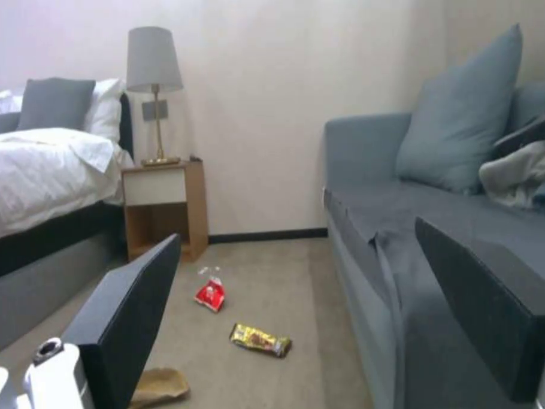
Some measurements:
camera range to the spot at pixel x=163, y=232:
2.03 m.
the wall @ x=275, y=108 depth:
1.94 m.
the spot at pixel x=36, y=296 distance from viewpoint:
1.20 m.
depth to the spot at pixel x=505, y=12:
1.29 m.
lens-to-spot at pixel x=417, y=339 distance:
0.42 m.
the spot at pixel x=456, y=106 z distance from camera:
1.18 m.
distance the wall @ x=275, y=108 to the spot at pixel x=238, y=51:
0.37 m.
